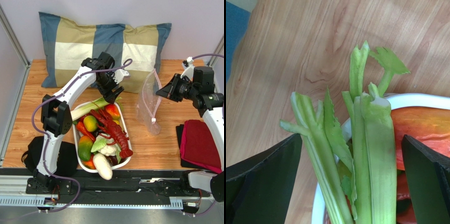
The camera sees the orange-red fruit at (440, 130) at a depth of 15.5 centimetres.
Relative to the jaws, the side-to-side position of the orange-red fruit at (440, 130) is 6.9 centimetres right.
